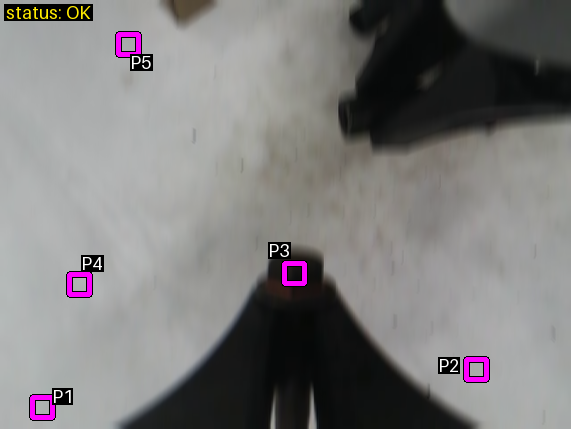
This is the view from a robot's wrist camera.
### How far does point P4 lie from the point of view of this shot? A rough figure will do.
Somewhere near 242 mm.

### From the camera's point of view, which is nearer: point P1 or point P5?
Should be point P1.

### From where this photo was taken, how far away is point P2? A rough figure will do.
Approximately 244 mm.

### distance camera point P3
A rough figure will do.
102 mm or so.

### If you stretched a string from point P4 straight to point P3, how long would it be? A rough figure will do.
approx 184 mm

